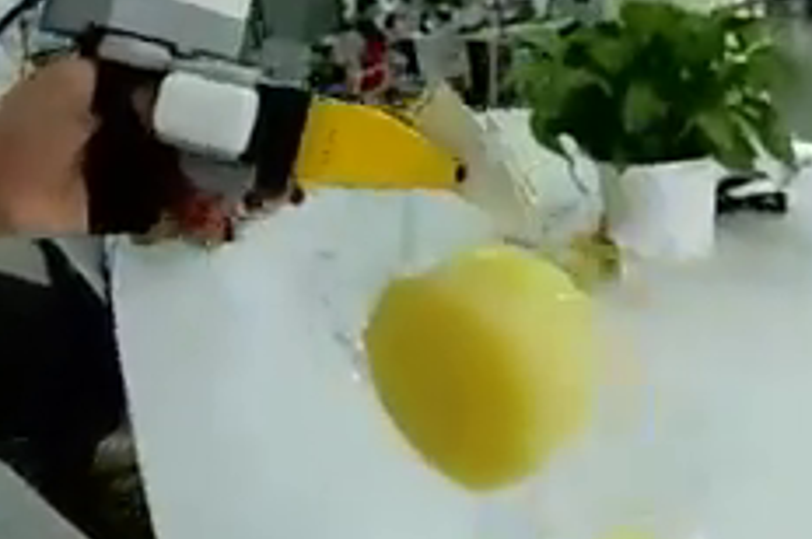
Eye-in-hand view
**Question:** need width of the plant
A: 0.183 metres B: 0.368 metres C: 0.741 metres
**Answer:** A

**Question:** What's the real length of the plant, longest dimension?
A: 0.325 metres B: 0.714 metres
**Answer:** A

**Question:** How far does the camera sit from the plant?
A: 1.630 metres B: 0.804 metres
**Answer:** B

